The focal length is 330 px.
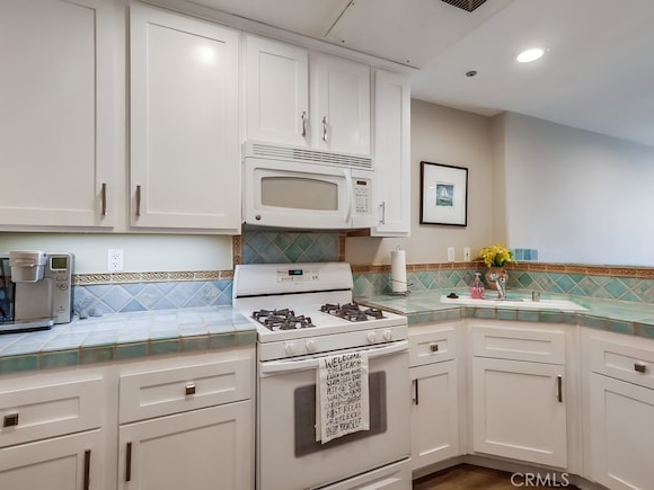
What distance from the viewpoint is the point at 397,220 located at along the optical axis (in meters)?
2.12

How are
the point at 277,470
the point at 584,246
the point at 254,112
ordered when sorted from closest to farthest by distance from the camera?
the point at 277,470
the point at 254,112
the point at 584,246

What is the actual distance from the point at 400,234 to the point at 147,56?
1.62m

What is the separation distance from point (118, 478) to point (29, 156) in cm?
126

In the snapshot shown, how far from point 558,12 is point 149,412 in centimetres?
255

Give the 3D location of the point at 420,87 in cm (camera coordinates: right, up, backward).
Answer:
(68, 115, -242)

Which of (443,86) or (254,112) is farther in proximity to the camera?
(443,86)

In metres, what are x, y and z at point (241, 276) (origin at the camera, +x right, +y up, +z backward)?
(-0.46, -0.17, -1.83)

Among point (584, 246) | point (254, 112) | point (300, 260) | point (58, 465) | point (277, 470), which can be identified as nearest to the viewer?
point (58, 465)

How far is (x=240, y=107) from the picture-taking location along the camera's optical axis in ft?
5.51

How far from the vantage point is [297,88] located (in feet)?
5.92

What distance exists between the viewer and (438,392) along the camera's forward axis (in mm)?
1820

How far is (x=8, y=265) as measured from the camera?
1.39 meters

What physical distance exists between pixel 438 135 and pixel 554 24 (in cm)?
104

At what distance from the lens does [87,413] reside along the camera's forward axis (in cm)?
116

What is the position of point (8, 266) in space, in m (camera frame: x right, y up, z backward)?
(-1.31, -0.09, -1.39)

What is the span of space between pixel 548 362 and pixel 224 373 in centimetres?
162

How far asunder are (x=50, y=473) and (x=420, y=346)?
158cm

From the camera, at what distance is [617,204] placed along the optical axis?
351 cm

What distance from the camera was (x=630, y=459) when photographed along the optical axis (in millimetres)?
1490

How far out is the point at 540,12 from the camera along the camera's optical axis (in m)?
1.64

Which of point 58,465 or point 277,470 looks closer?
point 58,465

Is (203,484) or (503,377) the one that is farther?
(503,377)
